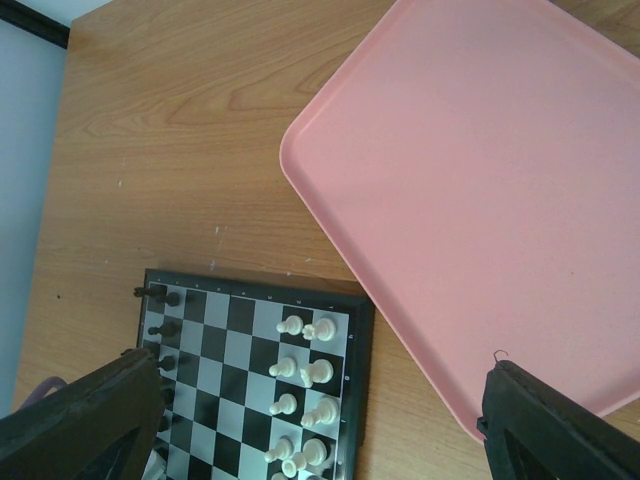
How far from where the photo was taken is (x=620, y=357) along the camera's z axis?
0.22 m

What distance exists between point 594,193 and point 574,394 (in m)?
0.12

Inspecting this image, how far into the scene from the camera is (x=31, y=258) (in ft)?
2.22

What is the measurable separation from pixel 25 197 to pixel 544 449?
32.15 inches

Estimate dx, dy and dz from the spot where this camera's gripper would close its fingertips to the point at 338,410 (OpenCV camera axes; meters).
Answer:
(0.013, 0.097, 0.203)

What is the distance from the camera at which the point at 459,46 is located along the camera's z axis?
292mm

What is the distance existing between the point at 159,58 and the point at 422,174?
1.320 feet

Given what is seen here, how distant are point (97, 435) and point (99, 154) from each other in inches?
23.27

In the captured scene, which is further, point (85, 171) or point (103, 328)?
point (85, 171)

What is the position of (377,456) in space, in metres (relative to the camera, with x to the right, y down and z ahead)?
(0.043, 0.165, 0.296)

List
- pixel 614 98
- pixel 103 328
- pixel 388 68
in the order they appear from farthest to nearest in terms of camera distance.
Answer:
pixel 103 328 > pixel 388 68 > pixel 614 98

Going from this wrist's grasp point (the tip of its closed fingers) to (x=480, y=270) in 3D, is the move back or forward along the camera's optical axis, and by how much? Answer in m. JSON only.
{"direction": "forward", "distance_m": 0.173}

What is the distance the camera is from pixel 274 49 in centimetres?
39.9

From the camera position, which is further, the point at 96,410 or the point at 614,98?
the point at 614,98

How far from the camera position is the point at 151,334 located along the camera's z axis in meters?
0.40

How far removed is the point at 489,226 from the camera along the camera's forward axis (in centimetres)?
26.8

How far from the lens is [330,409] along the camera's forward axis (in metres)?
0.30

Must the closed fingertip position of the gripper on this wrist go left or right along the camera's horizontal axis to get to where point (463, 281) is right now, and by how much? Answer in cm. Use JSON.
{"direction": "right", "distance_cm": 9.9}

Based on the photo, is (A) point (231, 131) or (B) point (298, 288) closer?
(B) point (298, 288)

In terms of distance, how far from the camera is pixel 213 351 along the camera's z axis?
1.236 feet

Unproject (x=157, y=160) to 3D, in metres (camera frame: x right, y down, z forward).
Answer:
(-0.203, -0.098, 0.486)

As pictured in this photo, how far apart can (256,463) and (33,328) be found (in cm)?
49.2

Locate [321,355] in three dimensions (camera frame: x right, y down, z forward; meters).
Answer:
(0.001, 0.093, 0.313)

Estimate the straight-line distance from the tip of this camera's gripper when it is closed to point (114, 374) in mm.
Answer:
46

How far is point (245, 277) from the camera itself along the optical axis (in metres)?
0.39

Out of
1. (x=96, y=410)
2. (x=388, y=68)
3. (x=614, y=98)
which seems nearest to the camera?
(x=96, y=410)

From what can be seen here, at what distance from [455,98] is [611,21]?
10.0 centimetres
